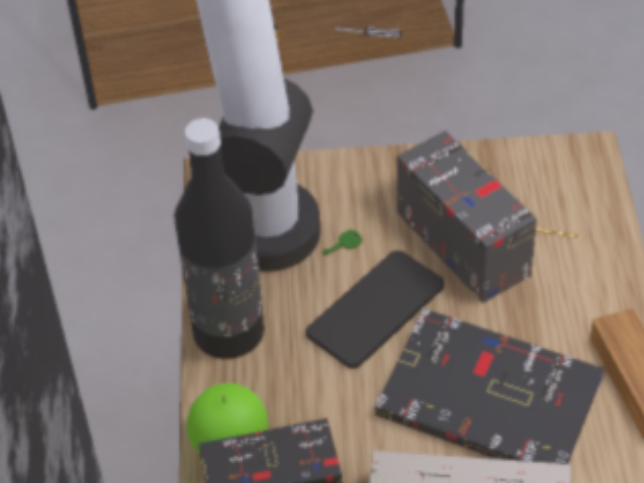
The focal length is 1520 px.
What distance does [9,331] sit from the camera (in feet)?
5.470

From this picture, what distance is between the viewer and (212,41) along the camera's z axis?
4.716ft

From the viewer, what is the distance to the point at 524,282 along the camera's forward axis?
64.17 inches

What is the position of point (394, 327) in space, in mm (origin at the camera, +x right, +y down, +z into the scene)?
(75, 88, 1587)

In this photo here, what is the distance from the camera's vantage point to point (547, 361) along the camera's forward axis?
1.543m

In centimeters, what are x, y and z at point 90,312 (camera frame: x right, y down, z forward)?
(-41.5, 12.8, 272.7)

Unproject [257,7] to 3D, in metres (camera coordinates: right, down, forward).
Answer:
(-0.060, -0.219, 1.408)

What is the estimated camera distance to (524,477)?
1.434 metres

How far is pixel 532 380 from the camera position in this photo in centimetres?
153.0

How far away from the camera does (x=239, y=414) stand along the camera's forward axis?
4.762ft

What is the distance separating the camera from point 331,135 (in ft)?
9.807

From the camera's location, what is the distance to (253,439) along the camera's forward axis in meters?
1.425
